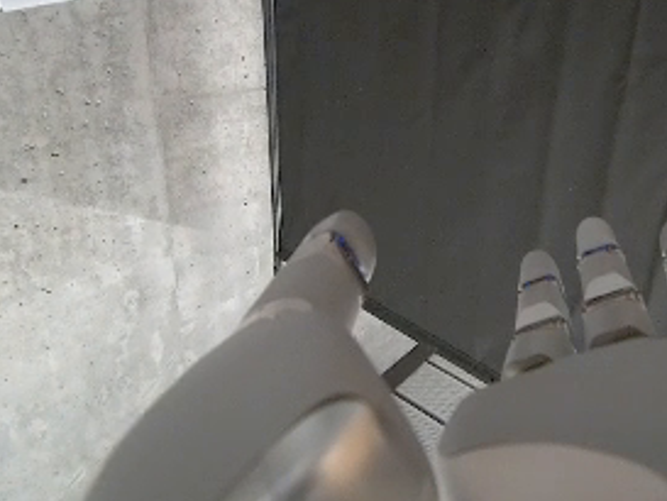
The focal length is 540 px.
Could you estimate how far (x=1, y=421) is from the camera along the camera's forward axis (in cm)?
116.2

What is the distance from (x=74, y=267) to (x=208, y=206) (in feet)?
0.914

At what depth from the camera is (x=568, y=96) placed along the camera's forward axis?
651 mm

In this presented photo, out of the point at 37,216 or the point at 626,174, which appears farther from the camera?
the point at 37,216

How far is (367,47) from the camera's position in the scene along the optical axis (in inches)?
35.96

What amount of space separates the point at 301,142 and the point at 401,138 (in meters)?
0.282

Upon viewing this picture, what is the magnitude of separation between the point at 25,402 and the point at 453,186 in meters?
0.879

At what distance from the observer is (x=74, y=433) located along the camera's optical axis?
127.9 cm

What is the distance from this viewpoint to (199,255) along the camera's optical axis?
52.86 inches

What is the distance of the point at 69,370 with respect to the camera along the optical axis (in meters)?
1.220

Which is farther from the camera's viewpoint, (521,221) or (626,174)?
(521,221)

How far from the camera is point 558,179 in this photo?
0.694 meters

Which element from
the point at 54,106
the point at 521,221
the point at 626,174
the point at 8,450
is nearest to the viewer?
the point at 626,174

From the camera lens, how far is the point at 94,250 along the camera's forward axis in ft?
3.827

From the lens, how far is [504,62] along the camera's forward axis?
0.714 m

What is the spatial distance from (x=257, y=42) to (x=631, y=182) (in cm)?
88.2

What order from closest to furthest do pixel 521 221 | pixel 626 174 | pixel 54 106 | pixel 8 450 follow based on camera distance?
1. pixel 626 174
2. pixel 521 221
3. pixel 54 106
4. pixel 8 450

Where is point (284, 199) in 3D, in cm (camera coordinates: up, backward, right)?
(10.5, -122.6, -9.2)

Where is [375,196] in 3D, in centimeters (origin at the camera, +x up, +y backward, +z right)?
(9.2, -99.7, 8.3)

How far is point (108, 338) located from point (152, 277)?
0.135 metres

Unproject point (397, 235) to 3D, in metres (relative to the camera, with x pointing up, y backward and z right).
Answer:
(0.025, -0.977, 0.121)

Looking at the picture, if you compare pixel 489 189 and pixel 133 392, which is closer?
pixel 489 189

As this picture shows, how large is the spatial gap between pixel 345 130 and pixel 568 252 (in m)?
0.475
